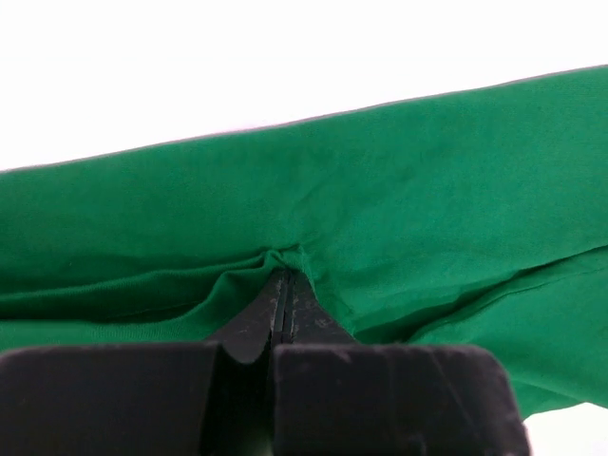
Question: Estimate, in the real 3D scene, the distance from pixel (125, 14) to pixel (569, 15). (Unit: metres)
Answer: 0.156 metres.

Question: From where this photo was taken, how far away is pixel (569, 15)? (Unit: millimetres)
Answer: 139 millimetres.

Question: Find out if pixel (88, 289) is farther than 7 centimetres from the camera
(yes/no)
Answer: Yes.

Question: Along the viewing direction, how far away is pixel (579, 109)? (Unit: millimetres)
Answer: 157 millimetres.

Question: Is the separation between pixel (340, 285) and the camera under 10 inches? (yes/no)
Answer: Yes.

